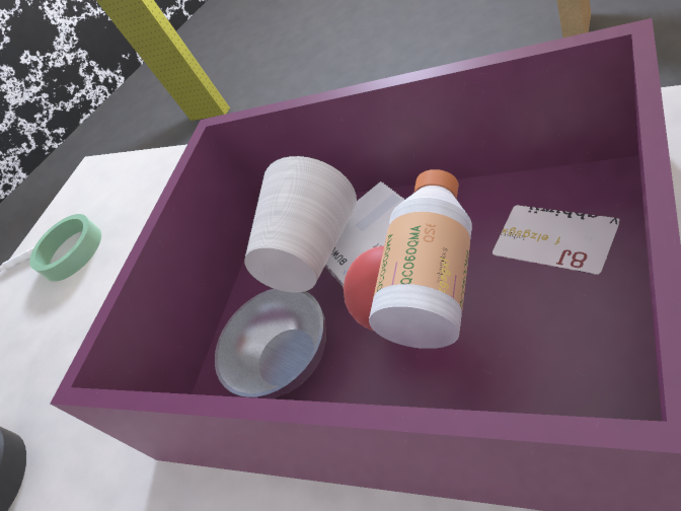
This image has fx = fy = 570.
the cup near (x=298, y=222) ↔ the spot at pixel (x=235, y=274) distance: 6.4 inches
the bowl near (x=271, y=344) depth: 20.1 inches
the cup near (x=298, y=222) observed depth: 17.7 inches
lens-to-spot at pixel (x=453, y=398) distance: 16.2 inches
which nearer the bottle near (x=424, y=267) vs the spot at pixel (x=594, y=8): the bottle near (x=424, y=267)
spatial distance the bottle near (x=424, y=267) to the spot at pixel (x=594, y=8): 73.7 inches
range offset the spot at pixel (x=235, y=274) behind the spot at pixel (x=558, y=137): 4.5 inches
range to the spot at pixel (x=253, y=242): 17.7 inches
